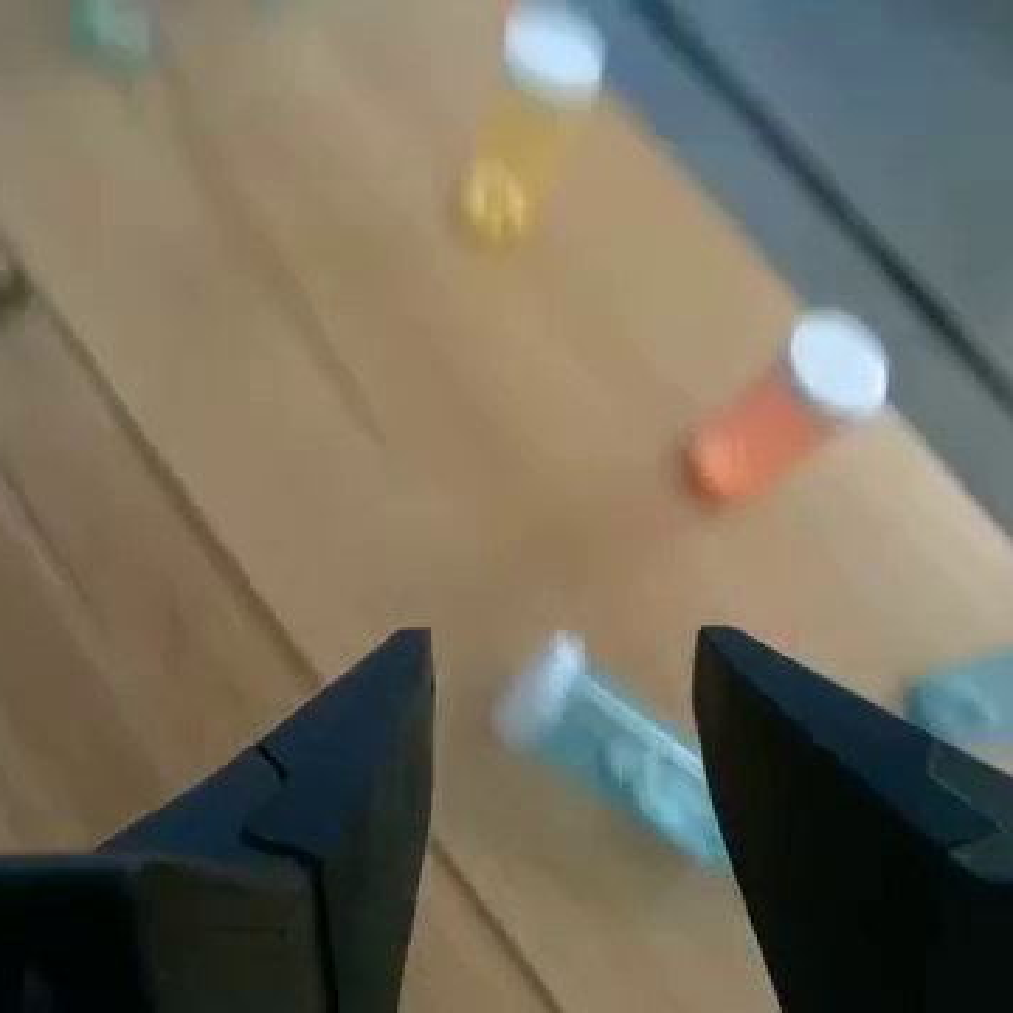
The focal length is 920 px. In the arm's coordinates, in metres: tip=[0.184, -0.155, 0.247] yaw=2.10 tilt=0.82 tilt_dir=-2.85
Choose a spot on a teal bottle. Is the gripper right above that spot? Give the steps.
Teal bottle: pixel (614, 744)
Spot straight below the gripper: (418, 793)
Offset right in the picture ≈ 0.046 m
Offset up in the picture ≈ 0.011 m
Picture right, in the arm's axes = (cos(yaw), sin(yaw)) = (cos(2.10), sin(2.10)) = (-0.505, 0.863)
Picture up, in the arm's axes = (-sin(yaw), cos(yaw)) = (-0.863, -0.505)
Move = offset right × picture right + offset up × picture up = 0.046 × (-0.505, 0.863) + 0.011 × (-0.863, -0.505) = (-0.033, 0.034) m
New position = tip + move = (0.184, -0.155) + (-0.033, 0.034) = (0.151, -0.121) m
Distance to move = √((-0.033)² + 0.034²) = 0.047 m
Lined up (within 0.02 m)? 0.047 ≥ 0.02, so no
